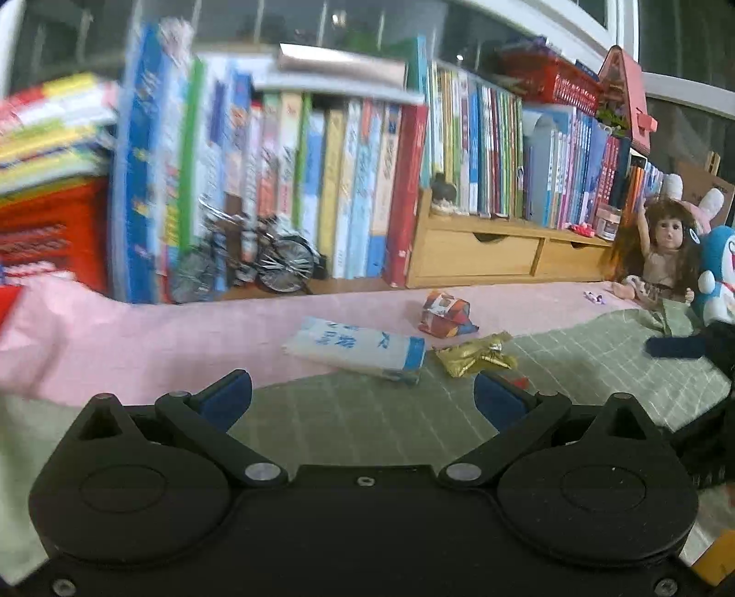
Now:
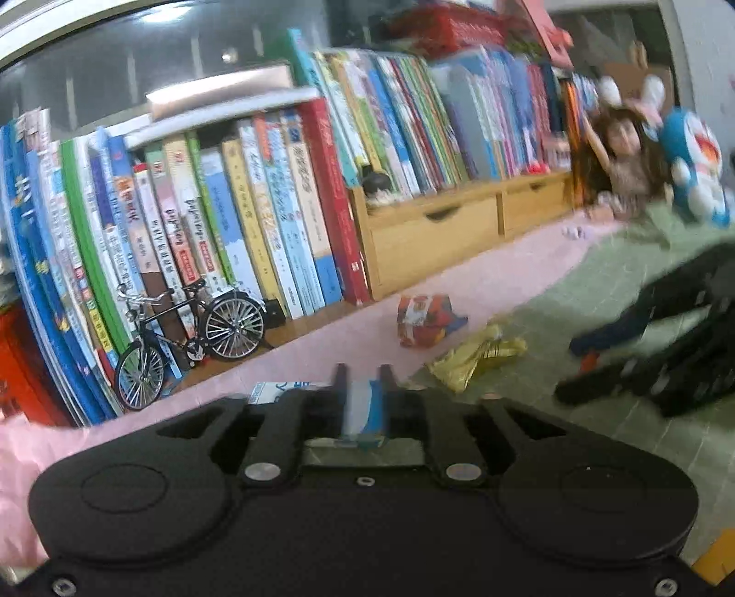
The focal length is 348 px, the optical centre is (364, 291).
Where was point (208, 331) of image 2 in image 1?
[262, 260]
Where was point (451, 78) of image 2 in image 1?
[537, 125]
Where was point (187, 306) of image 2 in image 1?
[254, 234]
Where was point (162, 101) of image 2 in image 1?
[291, 55]
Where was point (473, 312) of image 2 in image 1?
[485, 325]
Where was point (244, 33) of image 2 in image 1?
[372, 14]
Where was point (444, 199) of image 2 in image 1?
[495, 226]
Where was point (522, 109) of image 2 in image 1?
[589, 173]
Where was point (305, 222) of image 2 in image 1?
[375, 202]
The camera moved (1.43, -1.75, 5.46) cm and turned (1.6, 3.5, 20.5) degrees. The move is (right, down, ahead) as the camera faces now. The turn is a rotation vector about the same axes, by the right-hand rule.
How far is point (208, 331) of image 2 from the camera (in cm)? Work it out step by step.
In image 1: (262, 260)
Lens distortion: too large to triangulate
Depth ≈ 30.9 cm
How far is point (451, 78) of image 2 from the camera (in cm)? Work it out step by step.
In image 1: (537, 125)
Lens distortion: too large to triangulate
Depth ≈ 43.2 cm
